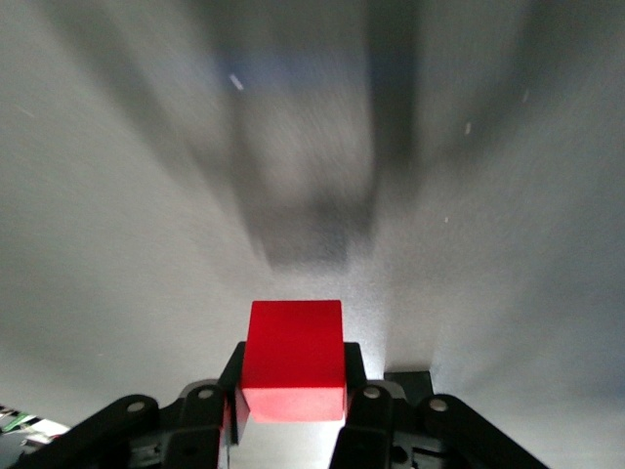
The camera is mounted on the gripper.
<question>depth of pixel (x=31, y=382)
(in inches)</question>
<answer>11.3 in</answer>
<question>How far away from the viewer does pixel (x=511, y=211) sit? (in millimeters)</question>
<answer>143 mm</answer>
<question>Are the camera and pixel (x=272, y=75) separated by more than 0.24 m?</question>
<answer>Nope</answer>
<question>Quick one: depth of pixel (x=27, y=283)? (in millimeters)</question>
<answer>179 mm</answer>
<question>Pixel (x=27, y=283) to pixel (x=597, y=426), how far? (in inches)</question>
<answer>20.6 in</answer>
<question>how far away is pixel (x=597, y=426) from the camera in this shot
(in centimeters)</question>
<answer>40.1 cm</answer>
